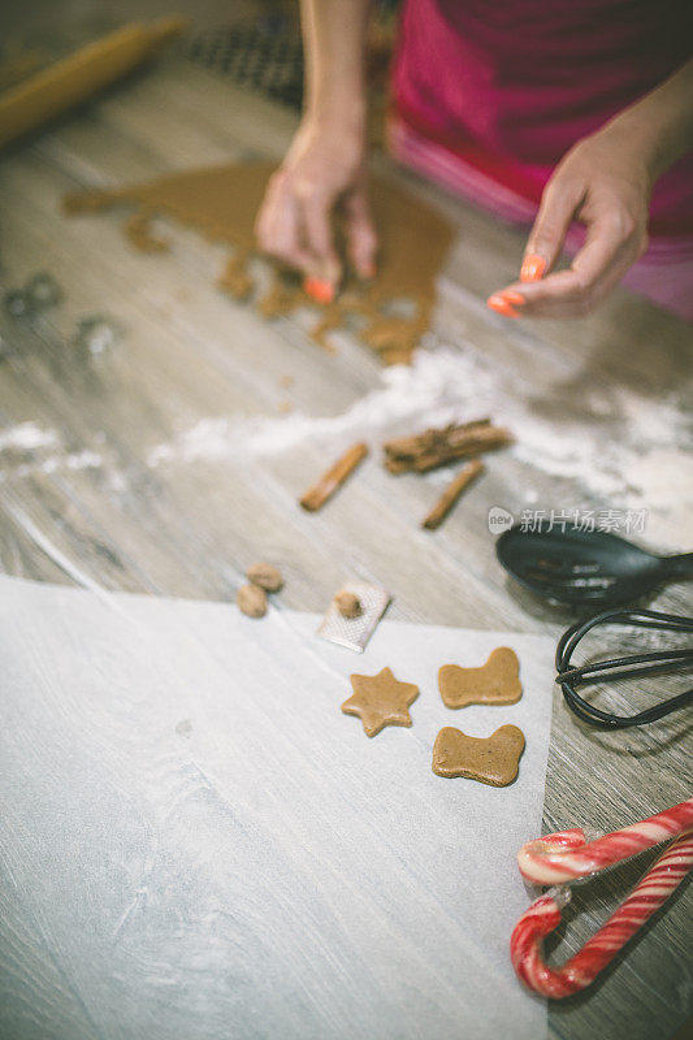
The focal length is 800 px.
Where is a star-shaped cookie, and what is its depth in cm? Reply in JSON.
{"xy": [380, 701], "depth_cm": 54.8}
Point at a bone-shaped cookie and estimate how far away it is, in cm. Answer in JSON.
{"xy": [479, 755], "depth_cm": 52.8}
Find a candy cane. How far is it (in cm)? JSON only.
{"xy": [598, 852], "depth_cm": 46.8}
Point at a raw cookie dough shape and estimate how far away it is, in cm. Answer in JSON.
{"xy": [234, 228], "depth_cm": 90.2}
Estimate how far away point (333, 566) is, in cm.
62.7
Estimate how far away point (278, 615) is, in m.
0.600
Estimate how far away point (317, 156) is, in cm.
81.7
